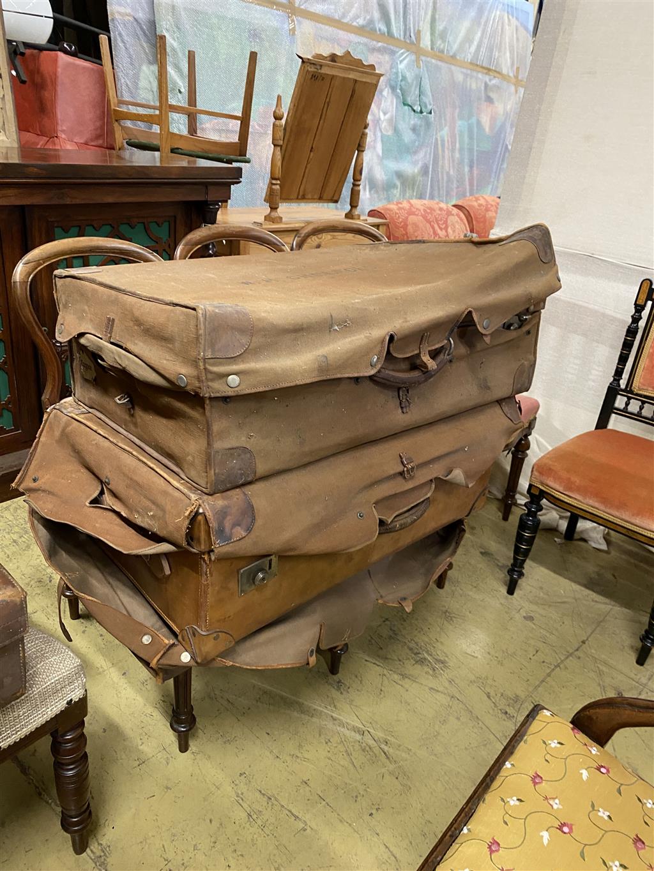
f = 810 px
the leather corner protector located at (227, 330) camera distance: 95.9 centimetres
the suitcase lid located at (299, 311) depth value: 103.2 centimetres
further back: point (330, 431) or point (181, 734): point (181, 734)
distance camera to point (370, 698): 149.6 centimetres
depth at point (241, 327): 97.2 centimetres
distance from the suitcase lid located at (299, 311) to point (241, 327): 9.5 centimetres
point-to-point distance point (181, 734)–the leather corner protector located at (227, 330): 73.1 centimetres
